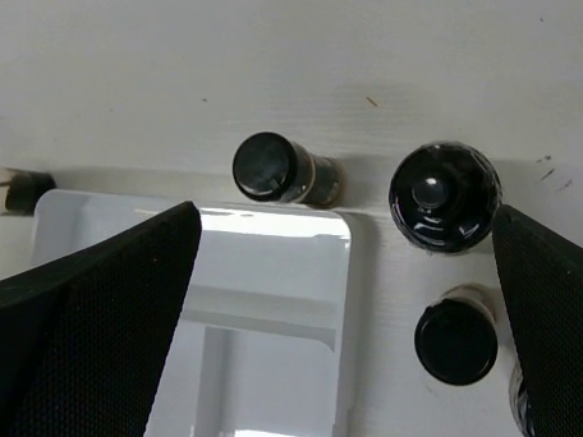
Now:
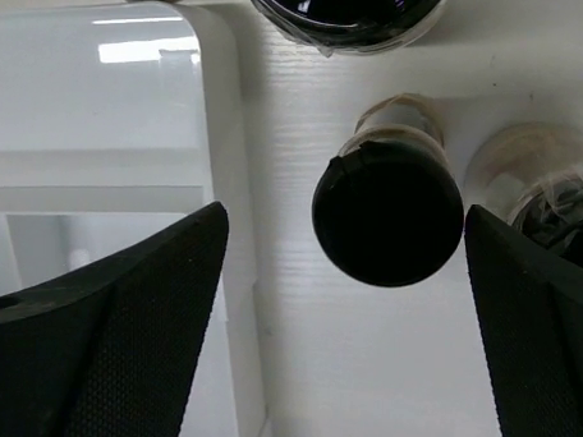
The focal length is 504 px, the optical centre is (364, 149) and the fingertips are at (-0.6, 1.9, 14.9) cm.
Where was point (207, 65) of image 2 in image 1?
[352, 251]
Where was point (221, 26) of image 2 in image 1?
[359, 227]
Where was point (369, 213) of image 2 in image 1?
[443, 337]
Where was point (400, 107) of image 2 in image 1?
[468, 290]
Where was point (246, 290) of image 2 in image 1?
[344, 412]
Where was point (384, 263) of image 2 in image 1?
[456, 368]
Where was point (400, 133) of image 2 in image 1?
[467, 299]
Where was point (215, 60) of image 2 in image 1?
[356, 248]
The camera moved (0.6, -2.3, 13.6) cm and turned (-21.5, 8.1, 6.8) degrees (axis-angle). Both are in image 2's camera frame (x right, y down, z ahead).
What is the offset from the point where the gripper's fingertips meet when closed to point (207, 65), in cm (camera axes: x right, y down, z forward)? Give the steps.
In image 1: (352, 251)
Lens distortion: small
Corrected for the turn = (352, 251) rotated by (21.5, -8.1, -6.8) degrees = (280, 65)
Parallax in x = 280 - 207 = 73 px
Pixels from centre = 280 - 364 = -84 px
Depth = (focal length * move right - pixels from centre * move ahead) / parallax = (504 * 0.6 - (-84) * 13.6) / 73 = (302.4 - (-1142.4)) / 73 = 1444.8 / 73 = 19.8 cm
Right of the camera = (x - centre x) * depth / focal length = (207 - 364) * 19.8 / 504 = -6.2 cm
Down from the camera = (y - centre y) * depth / focal length = (65 - 149) * 19.8 / 504 = -3.3 cm
Offset = (right, down, depth) - fingertips = (-6.2, -3.3, 19.8) - (-0.6, 1.9, 14.9) = (-5.6, -5.2, 4.9) cm
Between the fingers? no
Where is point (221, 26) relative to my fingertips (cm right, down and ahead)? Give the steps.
In image 1: (359, 227)
Lens distortion: small
Corrected for the turn = (359, 227) rotated by (21.5, -8.1, -6.8) degrees = (284, 40)
Parallax in x = 284 - 221 = 63 px
Pixels from centre = 284 - 364 = -80 px
Depth = (focal length * move right - pixels from centre * move ahead) / parallax = (504 * 0.6 - (-80) * 13.6) / 63 = (302.4 - (-1088)) / 63 = 1390.4 / 63 = 22.1 cm
Right of the camera = (x - centre x) * depth / focal length = (221 - 364) * 22.1 / 504 = -6.3 cm
Down from the camera = (y - centre y) * depth / focal length = (26 - 149) * 22.1 / 504 = -5.4 cm
Offset = (right, down, depth) - fingertips = (-6.3, -5.4, 22.1) - (-0.6, 1.9, 14.9) = (-5.7, -7.3, 7.2) cm
Between the fingers? no
